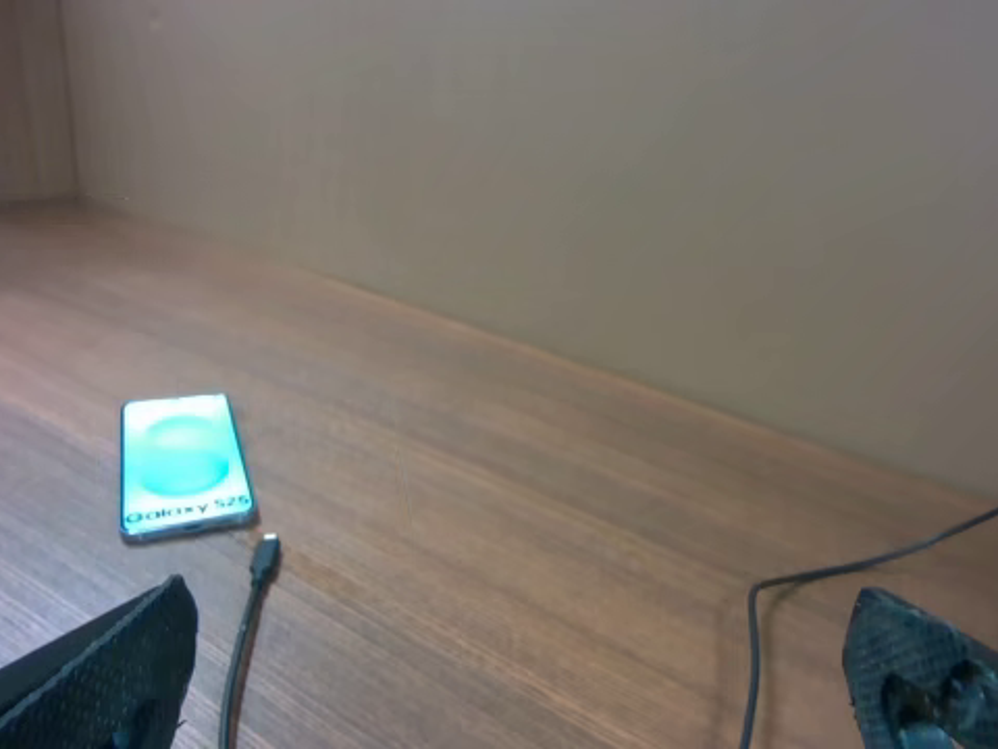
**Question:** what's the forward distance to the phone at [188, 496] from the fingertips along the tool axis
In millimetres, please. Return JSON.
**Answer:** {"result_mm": 249}

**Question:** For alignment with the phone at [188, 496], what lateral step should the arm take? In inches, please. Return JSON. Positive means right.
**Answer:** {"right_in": -7.6}

